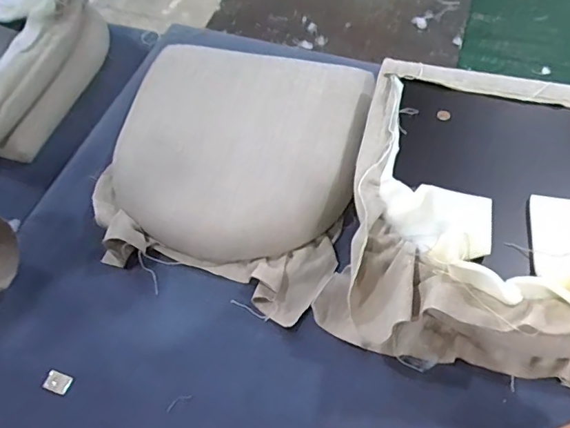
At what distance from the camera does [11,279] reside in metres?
0.778

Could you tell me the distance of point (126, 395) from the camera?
71.2 centimetres

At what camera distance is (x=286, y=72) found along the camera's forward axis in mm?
936

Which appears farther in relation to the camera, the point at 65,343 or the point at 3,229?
the point at 3,229

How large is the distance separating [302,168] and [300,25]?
1.610m

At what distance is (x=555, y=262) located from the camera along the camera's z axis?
649 mm

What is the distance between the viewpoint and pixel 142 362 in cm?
73.6

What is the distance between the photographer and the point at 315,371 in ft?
2.362

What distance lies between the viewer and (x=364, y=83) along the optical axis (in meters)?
0.958

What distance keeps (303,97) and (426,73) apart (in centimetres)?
22.0

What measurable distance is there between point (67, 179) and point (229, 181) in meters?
0.341

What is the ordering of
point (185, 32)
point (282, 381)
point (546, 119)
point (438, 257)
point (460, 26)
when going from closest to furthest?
point (438, 257) < point (282, 381) < point (546, 119) < point (185, 32) < point (460, 26)

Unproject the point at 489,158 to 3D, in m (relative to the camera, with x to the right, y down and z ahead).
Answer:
(0.317, -0.086, 0.767)

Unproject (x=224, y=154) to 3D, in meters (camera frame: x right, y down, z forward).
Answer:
(-0.108, -0.105, 0.875)

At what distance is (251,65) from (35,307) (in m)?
0.576

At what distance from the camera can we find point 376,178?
0.726 metres

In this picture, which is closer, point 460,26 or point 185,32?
point 185,32

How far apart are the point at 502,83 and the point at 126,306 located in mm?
741

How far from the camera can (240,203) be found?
32.70 inches

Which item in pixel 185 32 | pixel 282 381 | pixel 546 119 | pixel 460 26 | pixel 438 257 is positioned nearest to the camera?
pixel 438 257

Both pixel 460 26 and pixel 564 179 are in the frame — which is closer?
pixel 564 179

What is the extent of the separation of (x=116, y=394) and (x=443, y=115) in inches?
26.11

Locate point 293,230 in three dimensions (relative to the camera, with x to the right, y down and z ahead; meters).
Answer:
(0.015, 0.028, 0.818)
